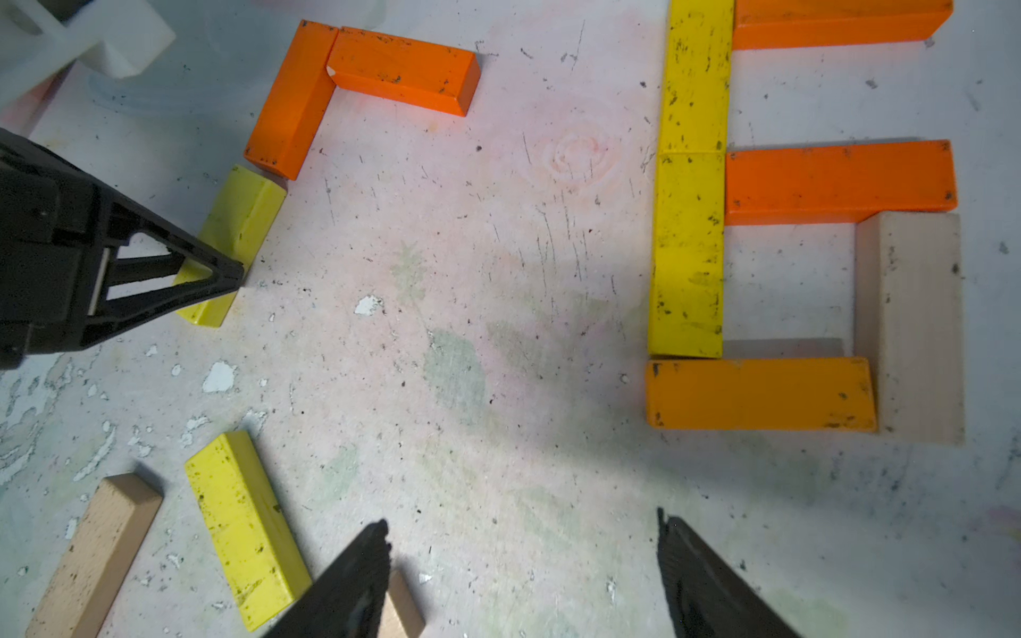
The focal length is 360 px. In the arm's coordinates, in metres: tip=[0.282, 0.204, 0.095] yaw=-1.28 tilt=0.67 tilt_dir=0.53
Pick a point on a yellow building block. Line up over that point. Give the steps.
Yellow building block: pixel (686, 297)
Going straight down, the gripper lands at: (547, 473)
Gap right in the image ≈ 0.065 m
Gap up in the image ≈ 0.077 m
Image right, in the arm's axes = (cos(yaw), sin(yaw)) = (cos(-1.28), sin(-1.28)) = (0.287, -0.958)
Image up, in the arm's axes = (-sin(yaw), cos(yaw)) = (0.958, 0.287)
Move = gap right × image right + gap up × image up = 0.065 × (0.287, -0.958) + 0.077 × (0.958, 0.287) = (0.092, -0.040) m
Goal = tip + move = (0.282, 0.204) + (0.092, -0.040) = (0.374, 0.164) m
Length of the move = √(0.092² + (-0.040)²) = 0.100 m
Already lined up (within 0.02 m)? 0.100 ≥ 0.02, so no
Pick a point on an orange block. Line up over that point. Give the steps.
Orange block: pixel (391, 67)
Going straight down, the gripper lands at: (547, 473)
Gap right in the image ≈ -0.088 m
Gap up in the image ≈ 0.209 m
Image right, in the arm's axes = (cos(yaw), sin(yaw)) = (cos(-1.28), sin(-1.28)) = (0.287, -0.958)
Image up, in the arm's axes = (-sin(yaw), cos(yaw)) = (0.958, 0.287)
Move = gap right × image right + gap up × image up = -0.088 × (0.287, -0.958) + 0.209 × (0.958, 0.287) = (0.175, 0.144) m
Goal = tip + move = (0.282, 0.204) + (0.175, 0.144) = (0.457, 0.348) m
Length of the move = √(0.175² + 0.144²) = 0.227 m
Already lined up (within 0.02 m)? 0.227 ≥ 0.02, so no
